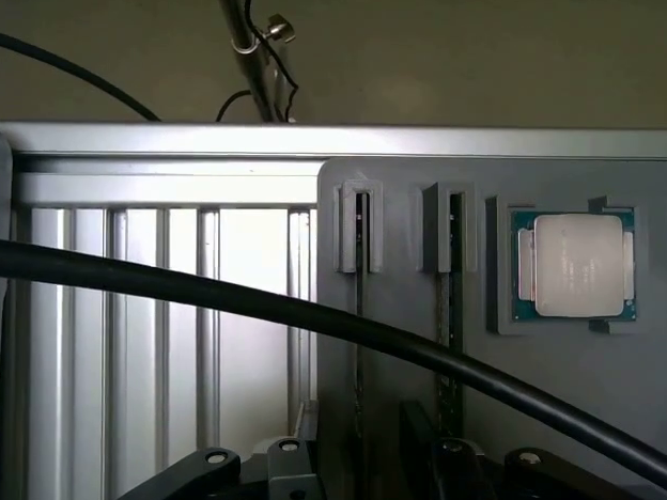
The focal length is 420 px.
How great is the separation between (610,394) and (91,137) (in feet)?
0.837

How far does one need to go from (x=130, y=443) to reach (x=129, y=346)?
0.043m

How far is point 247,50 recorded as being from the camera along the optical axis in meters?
0.369

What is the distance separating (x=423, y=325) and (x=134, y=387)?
13.0 centimetres

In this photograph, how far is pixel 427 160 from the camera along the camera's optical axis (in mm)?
185

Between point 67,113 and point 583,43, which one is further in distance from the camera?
point 583,43

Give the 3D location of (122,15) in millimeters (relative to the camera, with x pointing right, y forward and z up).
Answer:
(-546, 1078, 607)

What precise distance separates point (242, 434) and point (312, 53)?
1074 millimetres

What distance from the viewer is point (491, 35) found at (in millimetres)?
1117

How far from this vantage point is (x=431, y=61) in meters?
1.101

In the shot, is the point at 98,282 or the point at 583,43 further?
the point at 583,43

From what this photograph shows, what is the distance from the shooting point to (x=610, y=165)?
0.190m

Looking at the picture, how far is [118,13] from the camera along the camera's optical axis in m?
1.078

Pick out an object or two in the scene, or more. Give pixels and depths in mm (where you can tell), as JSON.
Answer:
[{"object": "processor", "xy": [573, 265], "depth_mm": 171}, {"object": "thick black cable", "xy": [309, 313]}, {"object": "darker thin stick", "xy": [359, 270], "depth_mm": 161}, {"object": "ram", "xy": [451, 313], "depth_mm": 165}, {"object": "gray holder", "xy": [587, 369], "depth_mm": 183}]

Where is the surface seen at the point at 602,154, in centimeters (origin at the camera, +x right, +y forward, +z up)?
(12.4, 19.4, 4.4)

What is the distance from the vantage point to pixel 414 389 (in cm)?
17.6

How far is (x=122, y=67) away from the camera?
106.8 cm
